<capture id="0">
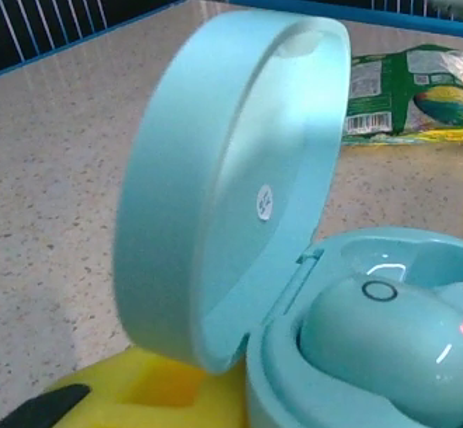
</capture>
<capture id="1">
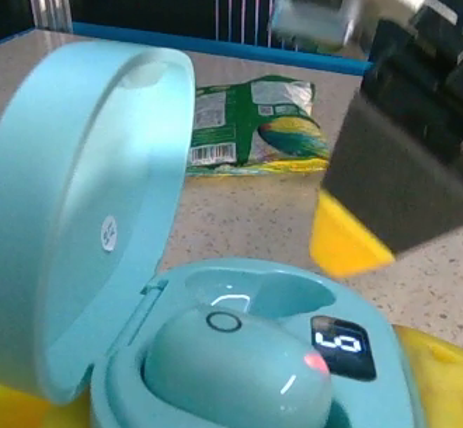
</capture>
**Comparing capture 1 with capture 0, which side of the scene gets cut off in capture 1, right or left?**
left

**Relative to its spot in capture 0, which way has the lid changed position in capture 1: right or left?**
left

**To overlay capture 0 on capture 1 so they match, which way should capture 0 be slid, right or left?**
left

